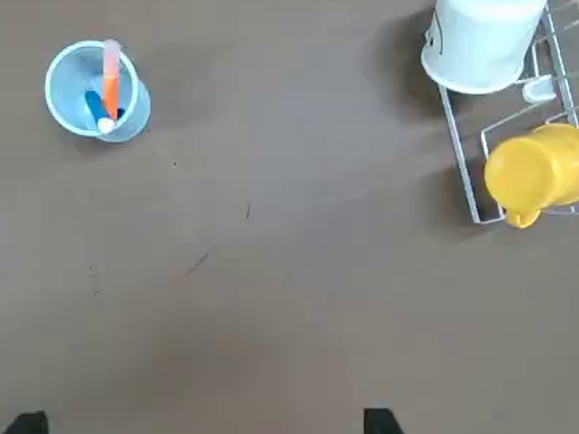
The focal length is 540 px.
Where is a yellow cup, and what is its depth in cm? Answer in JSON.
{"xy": [549, 167], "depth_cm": 43.4}
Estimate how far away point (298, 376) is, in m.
0.619
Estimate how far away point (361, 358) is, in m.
0.615
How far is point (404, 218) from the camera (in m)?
0.602
